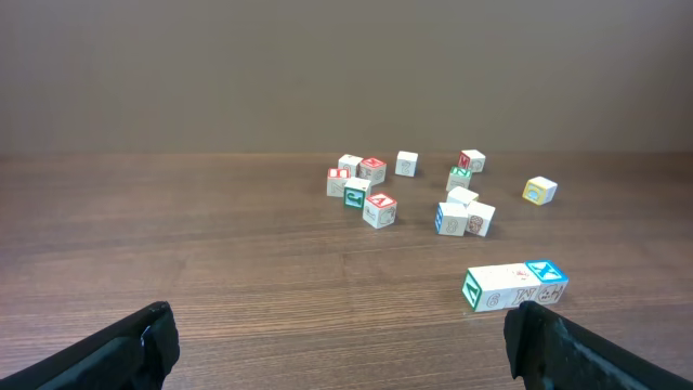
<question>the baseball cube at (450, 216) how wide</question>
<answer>approx. 0.036 metres</answer>
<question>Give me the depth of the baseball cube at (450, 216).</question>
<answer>approx. 0.413 metres</answer>
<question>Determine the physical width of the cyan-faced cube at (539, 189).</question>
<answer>approx. 0.039 metres</answer>
